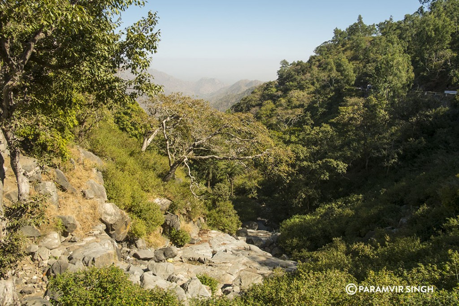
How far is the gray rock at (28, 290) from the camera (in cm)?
722.7
